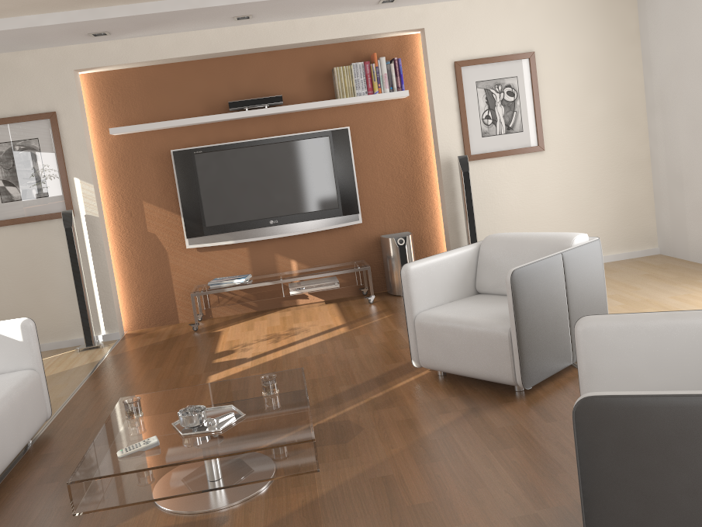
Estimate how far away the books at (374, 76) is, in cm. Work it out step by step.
Endpoints: (372, 63), (376, 93)
Real size: about 27.6 cm
Size in the image = sqrt((376 - 372)^2 + (93 - 63)^2) = 30 px
Focal length: about 690 px
Depth = focal length * real size / size in the image = 690 * 27.6 / 30 = 634.8 cm
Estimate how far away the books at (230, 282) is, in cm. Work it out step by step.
Endpoints: (207, 284), (251, 278)
Real size: about 38.3 cm
Size in the image = sqrt((251 - 207)^2 + (284 - 278)^2) = 44 px
Depth = focal length * real size / size in the image = 690 * 38.3 / 44 = 600.6 cm
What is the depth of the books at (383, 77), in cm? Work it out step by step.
Endpoints: (381, 56), (386, 93)
Real size: about 33.0 cm
Size in the image = sqrt((386 - 381)^2 + (93 - 56)^2) = 37 px
Depth = focal length * real size / size in the image = 690 * 33.0 / 37 = 615.4 cm
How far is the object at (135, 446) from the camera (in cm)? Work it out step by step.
Endpoints: (117, 456), (158, 439)
Real size: about 17.4 cm
Size in the image = sqrt((158 - 117)^2 + (456 - 439)^2) = 44 px
Depth = focal length * real size / size in the image = 690 * 17.4 / 44 = 272.9 cm
